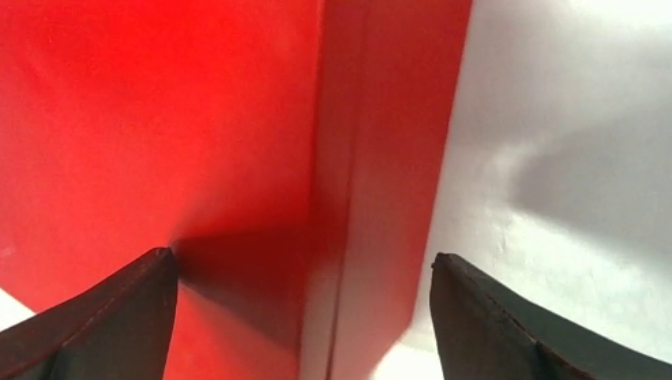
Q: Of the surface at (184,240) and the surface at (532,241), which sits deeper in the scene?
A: The surface at (532,241)
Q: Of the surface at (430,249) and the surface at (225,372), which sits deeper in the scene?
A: The surface at (430,249)
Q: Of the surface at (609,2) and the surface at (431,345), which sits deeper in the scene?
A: The surface at (431,345)
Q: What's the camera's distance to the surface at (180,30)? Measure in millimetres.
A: 115 millimetres
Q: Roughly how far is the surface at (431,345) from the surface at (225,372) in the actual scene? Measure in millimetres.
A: 78 millimetres
